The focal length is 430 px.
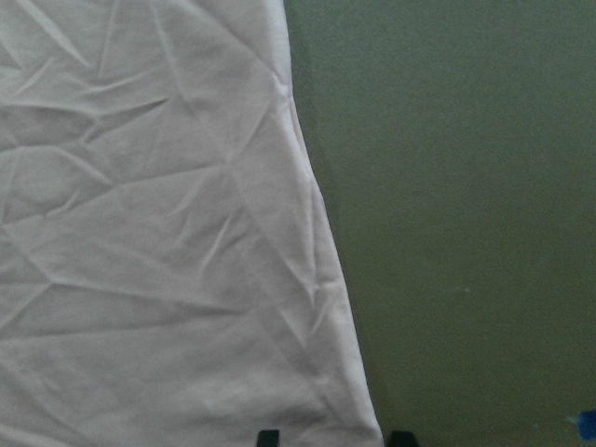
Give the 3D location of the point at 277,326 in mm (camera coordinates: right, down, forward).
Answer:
(-8, 37, 153)

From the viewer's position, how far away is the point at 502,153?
154mm

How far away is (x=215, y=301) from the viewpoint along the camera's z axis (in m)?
0.154

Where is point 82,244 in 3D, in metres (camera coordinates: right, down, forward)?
(-0.078, 0.008, 0.156)

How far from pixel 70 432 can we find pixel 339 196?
128 mm

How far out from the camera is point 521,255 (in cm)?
15.3

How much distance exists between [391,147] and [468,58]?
43mm

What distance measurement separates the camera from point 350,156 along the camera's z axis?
0.155 m

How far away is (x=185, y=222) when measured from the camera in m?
0.155

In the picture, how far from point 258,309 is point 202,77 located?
86 millimetres

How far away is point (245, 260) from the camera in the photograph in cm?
15.4

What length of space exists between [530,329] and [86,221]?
16.3cm

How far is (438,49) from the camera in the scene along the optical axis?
15.5 centimetres

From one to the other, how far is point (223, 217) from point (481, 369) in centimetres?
10.6

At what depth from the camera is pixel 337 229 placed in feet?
0.505

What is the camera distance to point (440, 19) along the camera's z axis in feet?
0.510

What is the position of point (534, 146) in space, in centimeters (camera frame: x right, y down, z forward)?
(8.4, -2.7, 15.3)

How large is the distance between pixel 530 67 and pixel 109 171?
0.156 m
